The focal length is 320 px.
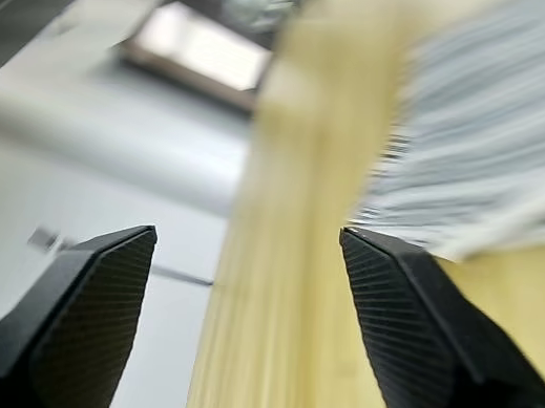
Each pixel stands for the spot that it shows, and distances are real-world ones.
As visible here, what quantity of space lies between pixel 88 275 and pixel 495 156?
0.871 ft

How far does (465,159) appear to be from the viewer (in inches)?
10.16

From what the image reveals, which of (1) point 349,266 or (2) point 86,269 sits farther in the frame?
(1) point 349,266

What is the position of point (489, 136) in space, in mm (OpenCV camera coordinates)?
(162, -50, 248)

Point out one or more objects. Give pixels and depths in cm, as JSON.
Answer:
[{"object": "shirt", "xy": [507, 149], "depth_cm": 23.0}]

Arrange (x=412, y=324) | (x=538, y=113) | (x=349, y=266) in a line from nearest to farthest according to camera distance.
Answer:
(x=412, y=324) < (x=349, y=266) < (x=538, y=113)

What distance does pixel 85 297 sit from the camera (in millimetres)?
61

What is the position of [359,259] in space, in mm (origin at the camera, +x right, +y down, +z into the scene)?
(24, 15, 88)

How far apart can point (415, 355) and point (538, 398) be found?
20 mm

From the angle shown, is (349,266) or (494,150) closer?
(349,266)

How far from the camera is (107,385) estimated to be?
6.8 centimetres

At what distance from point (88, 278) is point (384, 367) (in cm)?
6.9

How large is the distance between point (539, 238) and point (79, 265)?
228 millimetres

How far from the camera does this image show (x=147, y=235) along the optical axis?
3.70 inches

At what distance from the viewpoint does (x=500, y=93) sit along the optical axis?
25.7 cm

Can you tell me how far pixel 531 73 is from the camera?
0.239 m

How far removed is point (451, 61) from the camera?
0.324m

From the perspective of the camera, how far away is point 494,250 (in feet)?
0.678
